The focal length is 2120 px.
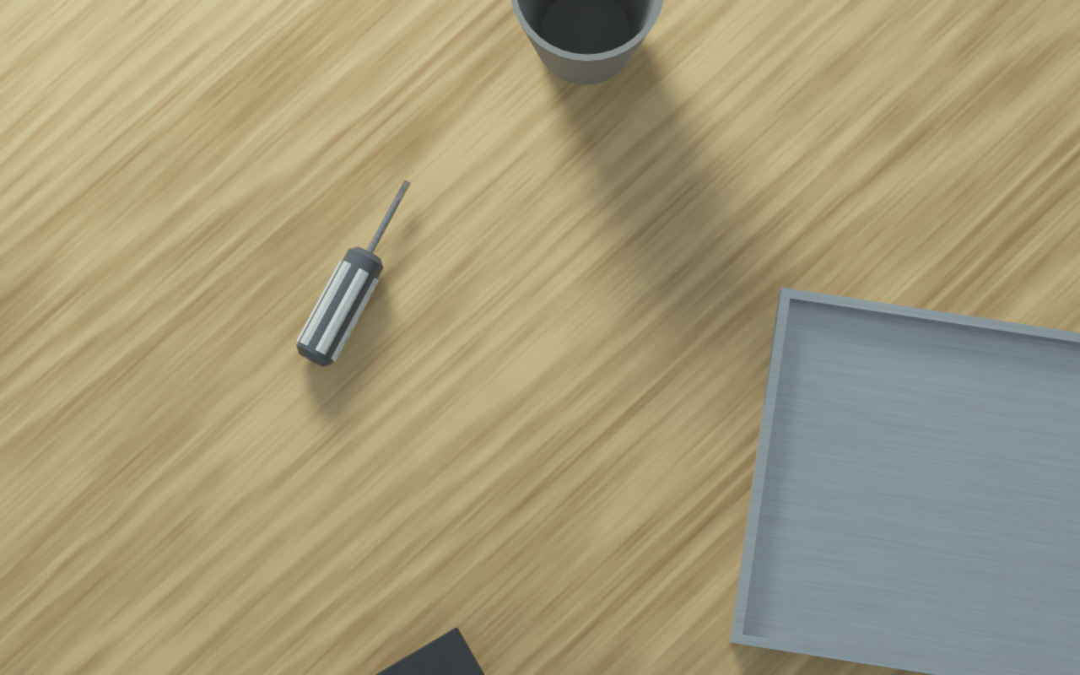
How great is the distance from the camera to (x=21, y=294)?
1.061m

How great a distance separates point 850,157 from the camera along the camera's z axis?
3.500 feet

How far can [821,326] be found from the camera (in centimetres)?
105.2

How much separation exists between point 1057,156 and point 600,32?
0.238 m

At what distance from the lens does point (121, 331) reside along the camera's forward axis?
1.058 m

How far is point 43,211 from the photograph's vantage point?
1067 mm

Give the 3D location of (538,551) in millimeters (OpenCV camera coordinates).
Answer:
(-1, 105, 1040)

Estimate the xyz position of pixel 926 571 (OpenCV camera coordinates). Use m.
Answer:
(0.188, 0.114, 1.034)

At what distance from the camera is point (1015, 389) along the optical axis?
1046mm

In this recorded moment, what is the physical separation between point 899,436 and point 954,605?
0.282 ft

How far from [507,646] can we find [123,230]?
282mm

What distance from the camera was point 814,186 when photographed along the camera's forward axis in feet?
3.493

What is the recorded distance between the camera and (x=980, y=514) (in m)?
1.038

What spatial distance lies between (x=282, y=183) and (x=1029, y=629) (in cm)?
42.9

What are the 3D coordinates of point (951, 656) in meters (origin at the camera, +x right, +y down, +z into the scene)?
(0.199, 0.155, 1.028)

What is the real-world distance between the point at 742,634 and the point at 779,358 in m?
0.135

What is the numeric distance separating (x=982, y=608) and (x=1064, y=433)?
96 millimetres

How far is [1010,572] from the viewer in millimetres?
1034
